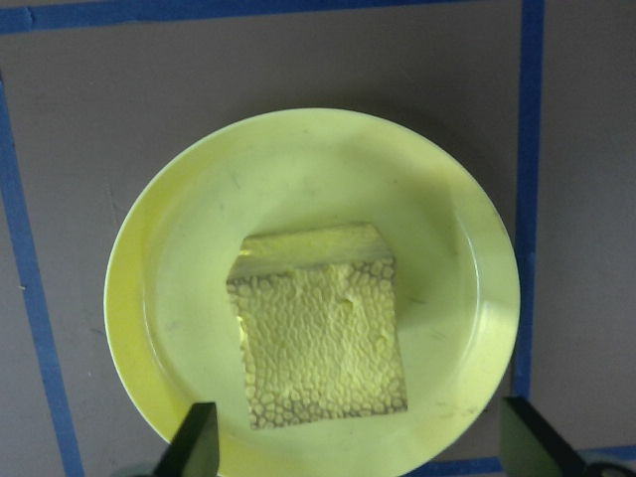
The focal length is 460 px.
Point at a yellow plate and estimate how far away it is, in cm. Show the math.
Pixel: (294, 169)
Edges: (105, 293), (518, 293)
Size in the image = 518 − 105 = 413 px
Physical size ≈ 18.5 cm
Distance = focal length × physical size / size in the image = 460 × 18.5 / 413 = 20.6 cm
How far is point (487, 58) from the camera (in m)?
0.20
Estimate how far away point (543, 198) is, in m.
0.22
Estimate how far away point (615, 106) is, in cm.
20.8
